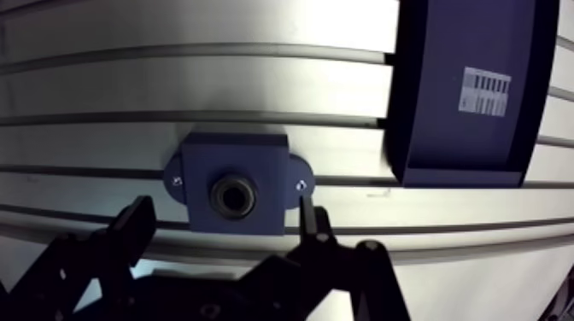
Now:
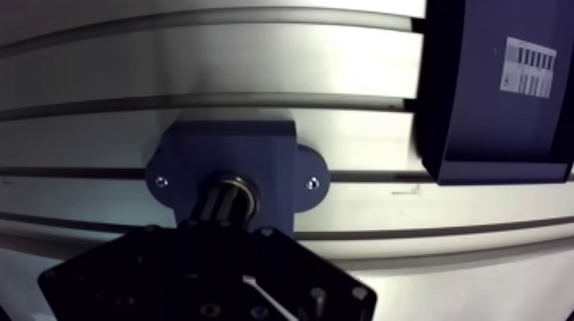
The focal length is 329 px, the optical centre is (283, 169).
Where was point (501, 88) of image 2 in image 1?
[460, 109]
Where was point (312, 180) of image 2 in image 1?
[300, 183]
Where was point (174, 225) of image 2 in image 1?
[187, 220]
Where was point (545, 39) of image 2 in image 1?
[500, 67]
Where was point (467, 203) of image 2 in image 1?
[433, 205]
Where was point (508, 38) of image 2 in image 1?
[466, 68]
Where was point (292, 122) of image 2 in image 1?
[285, 136]
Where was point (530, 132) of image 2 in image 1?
[487, 145]
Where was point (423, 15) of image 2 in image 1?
[393, 51]
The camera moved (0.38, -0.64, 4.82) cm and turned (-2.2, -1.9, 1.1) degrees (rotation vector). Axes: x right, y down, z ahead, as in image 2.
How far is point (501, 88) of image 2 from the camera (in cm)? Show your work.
Same point in image 1: (460, 109)
Lens distortion: too large to triangulate
Estimated depth ≈ 17.4 cm
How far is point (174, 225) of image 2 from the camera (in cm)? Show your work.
Same point in image 1: (187, 220)
Lens distortion: too large to triangulate
Estimated depth ≈ 23.0 cm
